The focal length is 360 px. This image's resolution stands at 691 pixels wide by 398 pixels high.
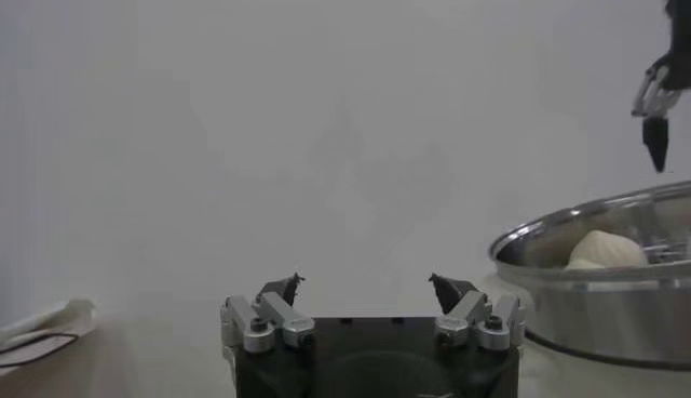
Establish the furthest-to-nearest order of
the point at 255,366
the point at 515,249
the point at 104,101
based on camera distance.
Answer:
1. the point at 104,101
2. the point at 515,249
3. the point at 255,366

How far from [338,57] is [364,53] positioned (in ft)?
0.157

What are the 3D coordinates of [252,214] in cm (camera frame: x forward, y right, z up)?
(64.3, -17.2, -2.5)

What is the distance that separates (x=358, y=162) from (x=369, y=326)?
492mm

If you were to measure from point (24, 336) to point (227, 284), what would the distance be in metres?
0.314

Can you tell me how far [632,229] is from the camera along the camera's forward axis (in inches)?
17.15

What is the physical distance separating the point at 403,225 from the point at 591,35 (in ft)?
1.620

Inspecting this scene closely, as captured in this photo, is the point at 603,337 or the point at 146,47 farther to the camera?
the point at 146,47

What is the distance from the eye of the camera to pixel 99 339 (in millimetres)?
644

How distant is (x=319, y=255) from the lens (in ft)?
2.131

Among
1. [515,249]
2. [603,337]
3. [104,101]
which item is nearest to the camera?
[603,337]

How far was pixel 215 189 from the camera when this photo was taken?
0.639m

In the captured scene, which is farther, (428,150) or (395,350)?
(428,150)

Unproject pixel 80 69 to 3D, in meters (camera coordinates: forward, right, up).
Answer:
(0.620, -0.471, 0.230)

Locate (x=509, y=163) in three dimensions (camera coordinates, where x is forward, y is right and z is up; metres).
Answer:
(0.652, 0.298, 0.068)

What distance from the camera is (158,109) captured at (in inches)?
24.80

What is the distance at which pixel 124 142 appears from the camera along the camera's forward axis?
62.9 centimetres

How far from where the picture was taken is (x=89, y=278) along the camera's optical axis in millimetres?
637

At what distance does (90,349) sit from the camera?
64.5 centimetres

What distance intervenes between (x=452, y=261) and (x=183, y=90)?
57.8cm

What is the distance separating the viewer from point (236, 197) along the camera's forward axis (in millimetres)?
641

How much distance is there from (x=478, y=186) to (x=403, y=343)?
54.9cm

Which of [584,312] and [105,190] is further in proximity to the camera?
[105,190]
